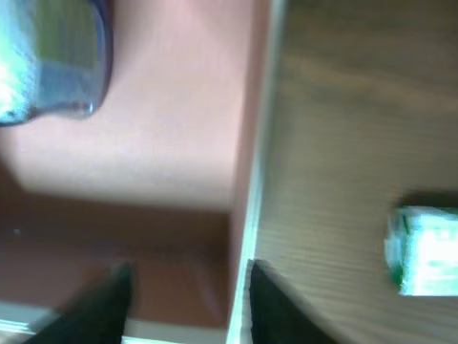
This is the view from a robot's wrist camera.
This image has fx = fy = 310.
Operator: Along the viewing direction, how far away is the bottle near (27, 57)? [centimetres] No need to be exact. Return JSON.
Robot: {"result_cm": 12}
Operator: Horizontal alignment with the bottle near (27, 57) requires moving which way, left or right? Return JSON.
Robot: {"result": "left"}
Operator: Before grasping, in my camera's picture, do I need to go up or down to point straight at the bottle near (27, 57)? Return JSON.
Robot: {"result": "up"}
